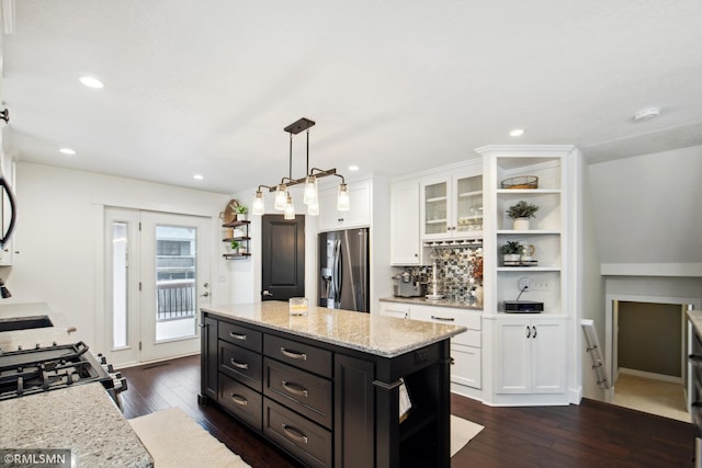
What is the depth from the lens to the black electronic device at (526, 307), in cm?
336.5
